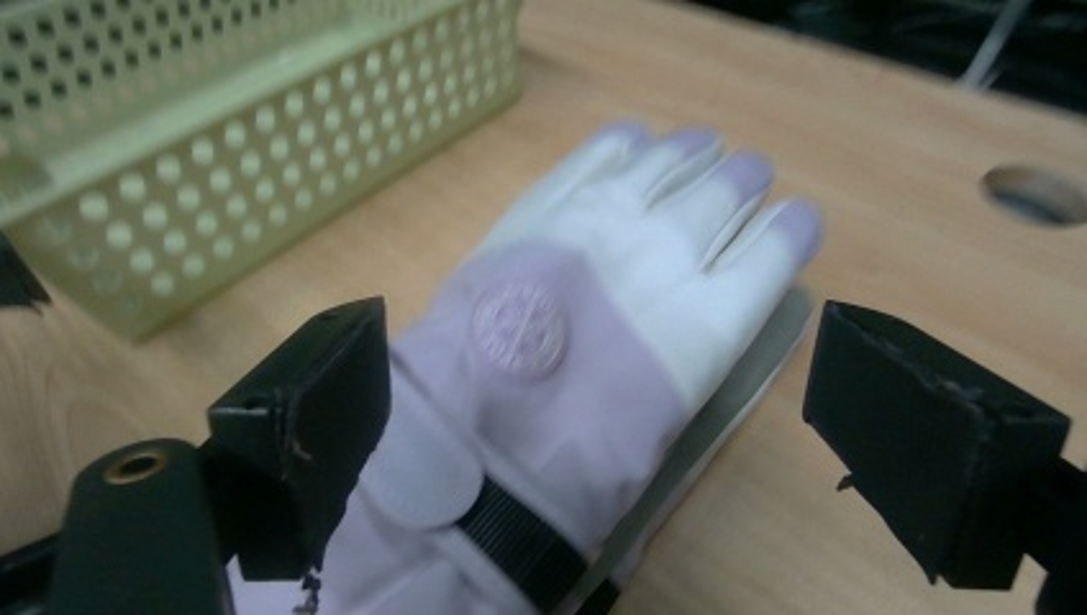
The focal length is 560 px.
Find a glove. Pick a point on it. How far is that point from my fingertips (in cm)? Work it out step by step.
Where the fingertips would meet: pixel (586, 339), depth ~ 11.2 cm
Glove: pixel (585, 329), depth ~ 16.5 cm
Ahead = object depth - fingertip depth = 16.5 - 11.2 = 5.3 cm
Right of the fingertips ~ 0.4 cm
Down from the fingertips ~ 0.0 cm
Total distance = sqrt(ahead**2 + right**2 + down**2) = sqrt(5.3**2 + 0.4**2 + 0.0**2) = 5.3 cm
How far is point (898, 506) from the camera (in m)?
0.07
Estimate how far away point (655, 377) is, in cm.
15.5
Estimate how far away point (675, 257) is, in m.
0.18
